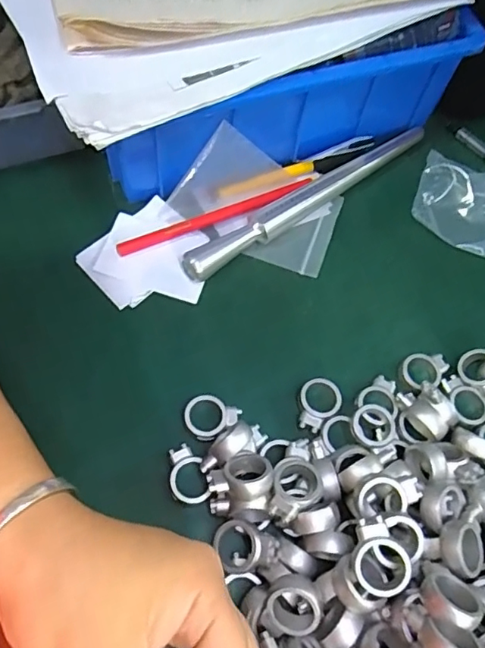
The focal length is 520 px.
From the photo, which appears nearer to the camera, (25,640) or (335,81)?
(25,640)

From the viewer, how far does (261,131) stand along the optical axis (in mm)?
368

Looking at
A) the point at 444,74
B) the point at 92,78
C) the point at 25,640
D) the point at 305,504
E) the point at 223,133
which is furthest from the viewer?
the point at 444,74

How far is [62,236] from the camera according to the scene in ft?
1.226

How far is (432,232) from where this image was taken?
0.395 m

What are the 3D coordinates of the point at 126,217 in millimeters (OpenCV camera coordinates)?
(-83, -77, 374)

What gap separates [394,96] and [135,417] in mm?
297

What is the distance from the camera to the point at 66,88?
312mm

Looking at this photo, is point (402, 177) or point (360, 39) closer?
point (360, 39)

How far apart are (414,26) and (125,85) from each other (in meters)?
0.201

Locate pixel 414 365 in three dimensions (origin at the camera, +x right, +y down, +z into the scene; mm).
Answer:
(112, 27, 340)

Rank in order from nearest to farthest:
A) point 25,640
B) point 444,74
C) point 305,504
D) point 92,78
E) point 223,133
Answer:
1. point 25,640
2. point 305,504
3. point 92,78
4. point 223,133
5. point 444,74

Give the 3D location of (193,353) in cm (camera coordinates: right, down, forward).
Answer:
(-3.2, 1.9, 33.9)

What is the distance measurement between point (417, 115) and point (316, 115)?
0.103m

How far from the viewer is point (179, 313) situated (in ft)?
1.155

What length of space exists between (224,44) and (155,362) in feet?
0.683

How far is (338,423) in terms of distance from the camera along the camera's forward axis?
314 millimetres

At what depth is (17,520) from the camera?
194mm

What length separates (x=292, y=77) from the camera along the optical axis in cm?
33.3

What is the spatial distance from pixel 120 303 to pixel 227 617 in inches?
8.40

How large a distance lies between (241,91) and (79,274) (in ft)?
0.528

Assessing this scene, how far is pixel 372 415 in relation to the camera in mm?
317

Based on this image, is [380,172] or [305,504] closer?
[305,504]
